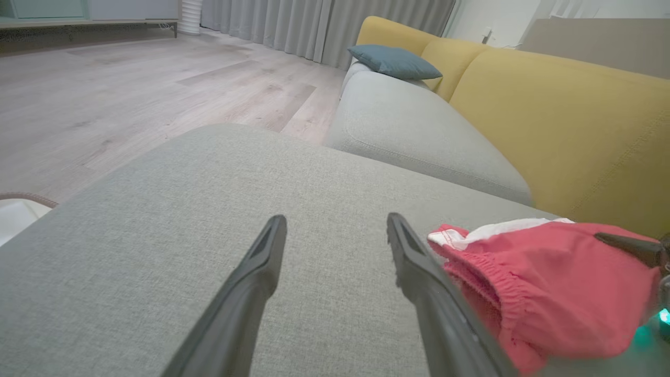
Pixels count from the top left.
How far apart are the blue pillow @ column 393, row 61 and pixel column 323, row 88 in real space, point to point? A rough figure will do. About 3 feet.
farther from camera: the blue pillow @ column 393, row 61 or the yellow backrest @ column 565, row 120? The blue pillow.
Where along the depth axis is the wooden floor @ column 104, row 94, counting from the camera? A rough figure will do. About 4 feet.
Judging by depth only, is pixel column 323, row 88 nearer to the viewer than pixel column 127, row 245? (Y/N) N.
